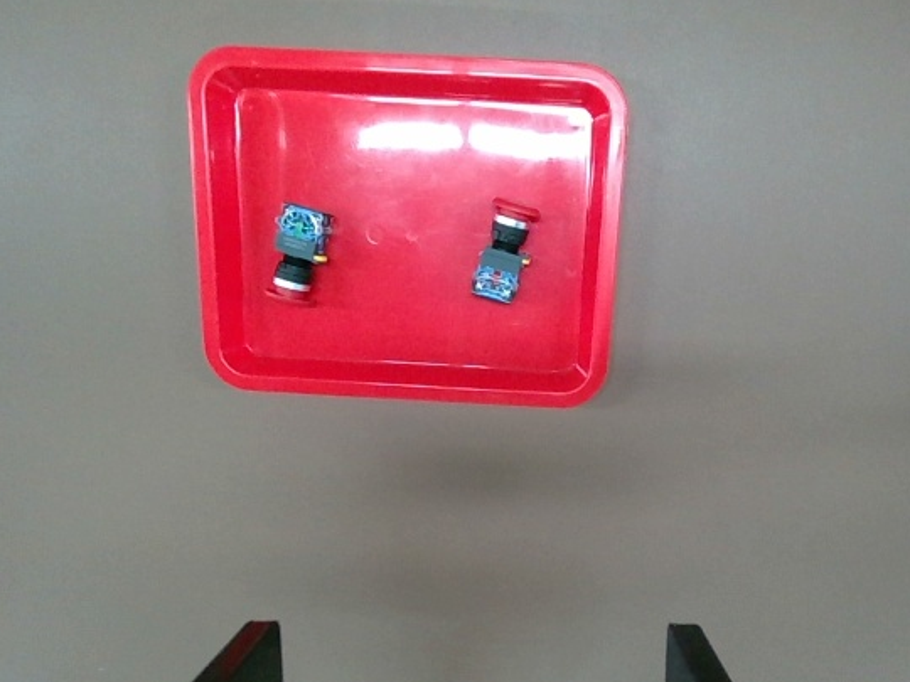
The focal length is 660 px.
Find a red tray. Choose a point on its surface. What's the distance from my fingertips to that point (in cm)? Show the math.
Where the fingertips would meet: pixel (476, 637), depth ≈ 16.4 cm
Red tray: pixel (401, 147), depth ≈ 52.0 cm
Forward = object depth - fingertip depth = 52.0 - 16.4 = 35.6 cm
Right of the fingertips ≈ -8.2 cm
Down from the fingertips ≈ -25.7 cm
Distance = √(forward² + right² + down²) = √(35.6² + (-8.2)² + (-25.7)²) = 44.7 cm
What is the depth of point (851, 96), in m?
0.506
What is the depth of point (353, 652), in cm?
63.3
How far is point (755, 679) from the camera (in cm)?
63.3
